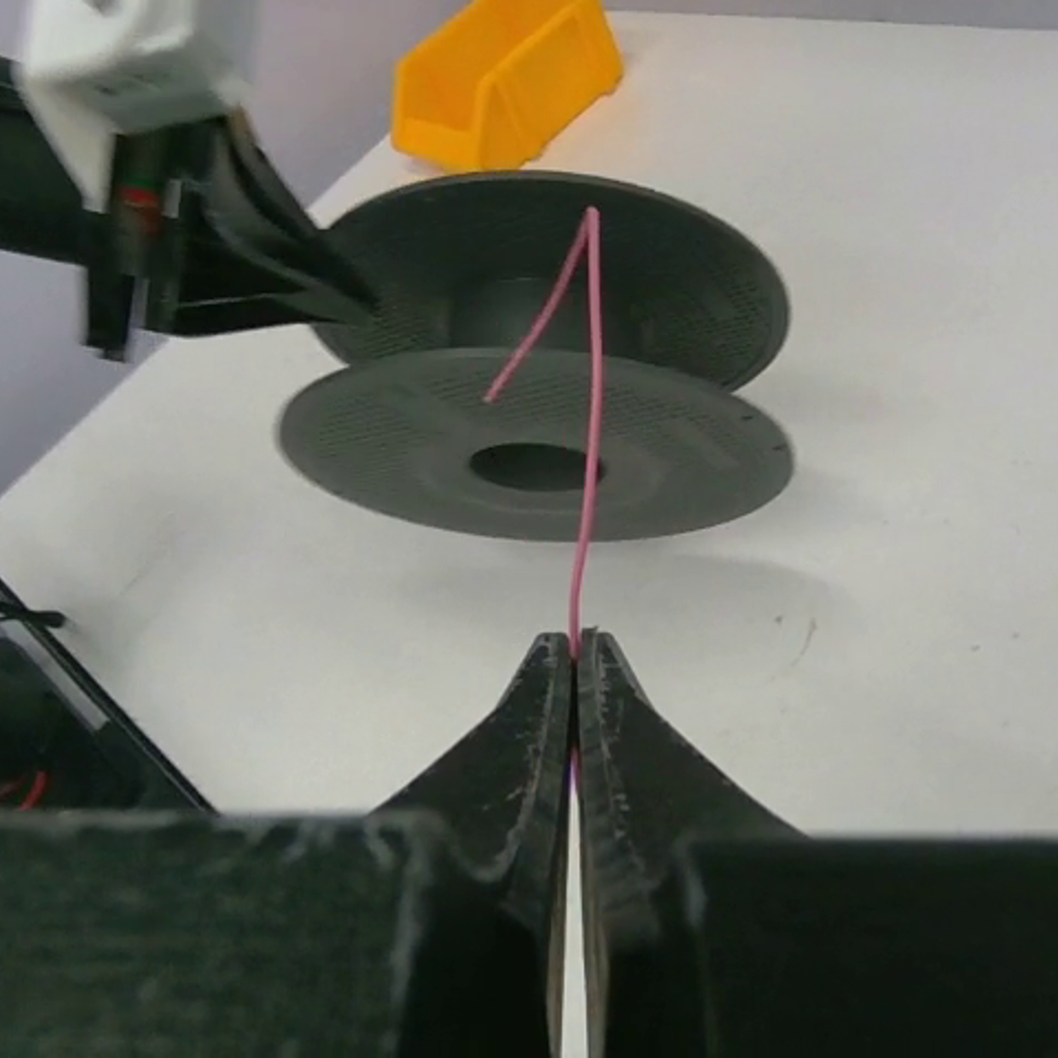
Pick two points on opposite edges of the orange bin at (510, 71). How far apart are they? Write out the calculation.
Actual size ~ 17.9 cm
Opposite edges: (395, 85), (616, 85)
Apparent size = 616 - 395 = 221 px
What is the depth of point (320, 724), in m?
0.503
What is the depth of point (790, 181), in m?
0.629
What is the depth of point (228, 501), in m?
0.638
